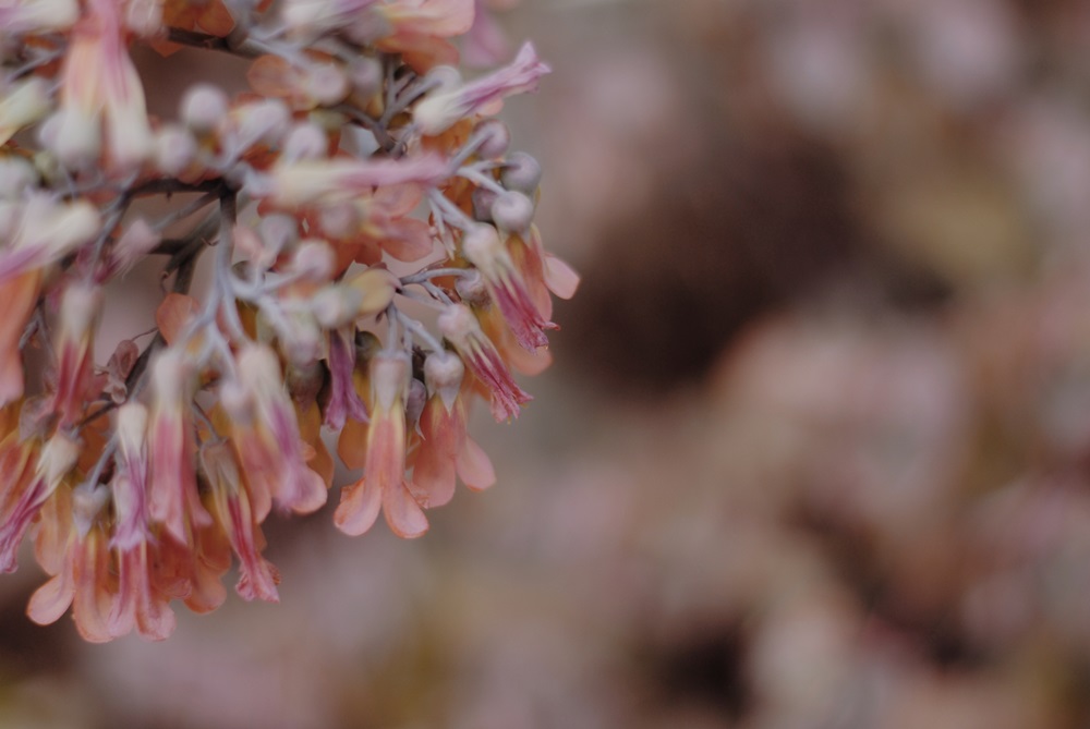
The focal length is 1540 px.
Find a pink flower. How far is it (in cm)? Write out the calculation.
Position in the image: (174, 449)
Edges: (168, 349), (179, 543)
Apparent size = √((179 − 168)² + (543 − 349)²) = 194 px
Actual size ≈ 2.3 cm
Depth = focal length × actual size ÷ apparent size = 1540 × 2.3 ÷ 194 = 18.3 cm
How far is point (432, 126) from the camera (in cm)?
18.8
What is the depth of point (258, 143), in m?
0.181
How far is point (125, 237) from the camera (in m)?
0.179
